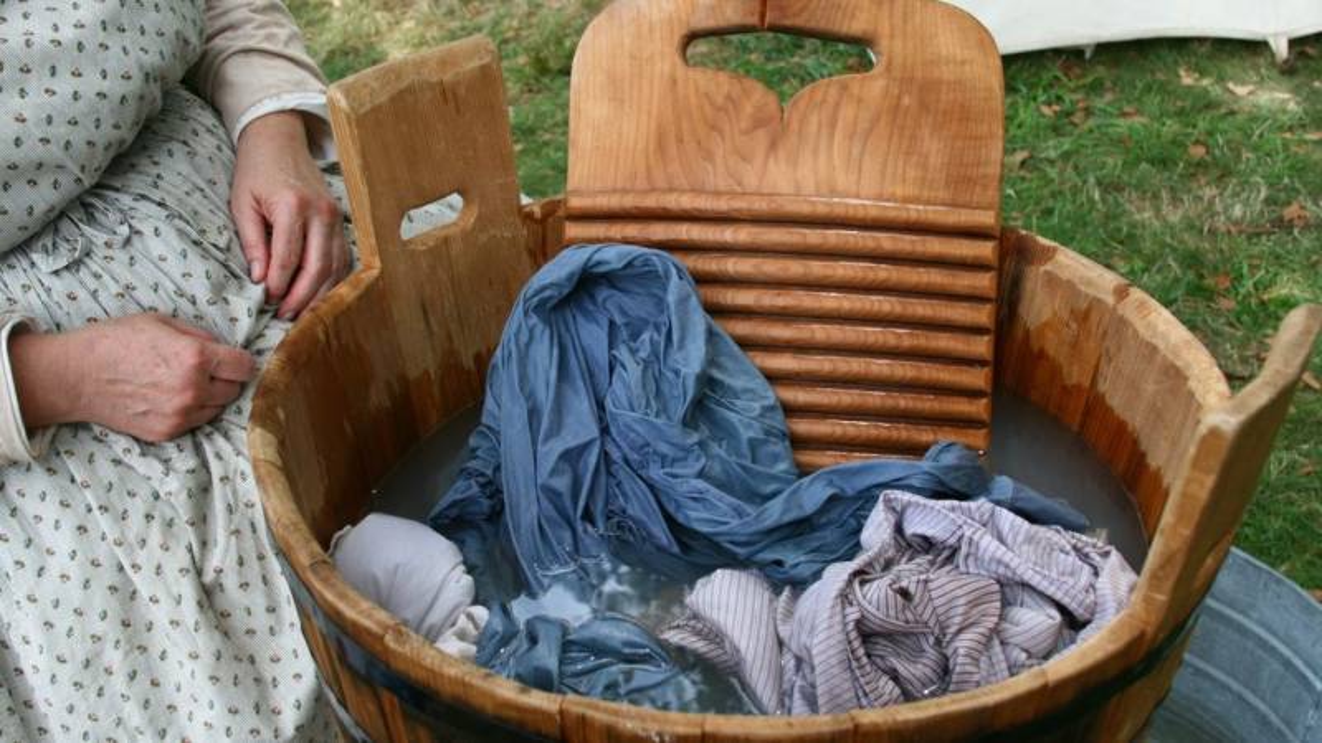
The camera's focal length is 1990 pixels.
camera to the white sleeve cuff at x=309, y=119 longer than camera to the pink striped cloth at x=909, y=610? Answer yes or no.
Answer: yes
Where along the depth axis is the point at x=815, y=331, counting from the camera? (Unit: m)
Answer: 1.372 m
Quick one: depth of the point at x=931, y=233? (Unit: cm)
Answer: 136.3 cm
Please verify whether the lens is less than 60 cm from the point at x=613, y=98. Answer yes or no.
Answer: no
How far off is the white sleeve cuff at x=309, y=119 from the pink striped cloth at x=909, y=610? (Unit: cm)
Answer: 61.7 cm
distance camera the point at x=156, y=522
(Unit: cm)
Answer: 124.1 cm
